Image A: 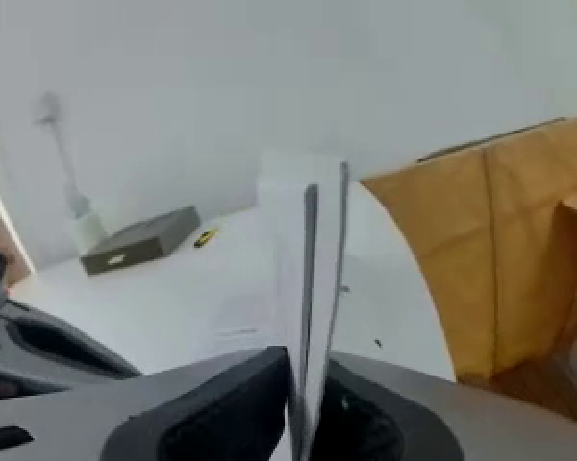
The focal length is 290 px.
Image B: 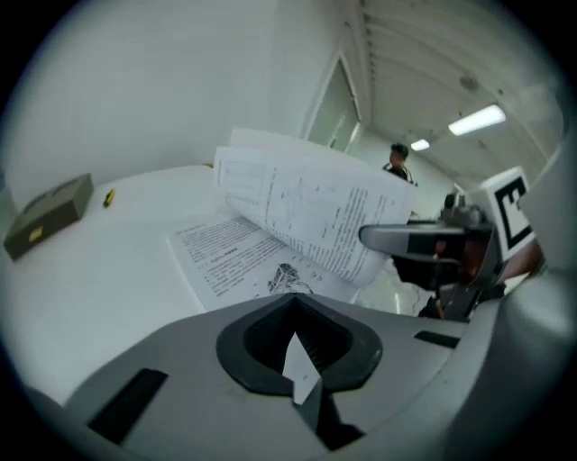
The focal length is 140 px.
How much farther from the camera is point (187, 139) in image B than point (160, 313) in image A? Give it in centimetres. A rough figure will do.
9cm
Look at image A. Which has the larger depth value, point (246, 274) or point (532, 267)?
Point (532, 267)
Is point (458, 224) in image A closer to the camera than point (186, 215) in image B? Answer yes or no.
No
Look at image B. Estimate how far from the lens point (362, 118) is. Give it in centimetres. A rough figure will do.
302cm
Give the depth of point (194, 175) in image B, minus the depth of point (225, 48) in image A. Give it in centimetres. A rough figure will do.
-32cm
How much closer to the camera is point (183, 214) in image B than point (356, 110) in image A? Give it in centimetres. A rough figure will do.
52cm
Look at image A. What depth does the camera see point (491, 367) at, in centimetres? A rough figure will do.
95cm
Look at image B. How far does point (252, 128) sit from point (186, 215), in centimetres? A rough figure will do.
77cm
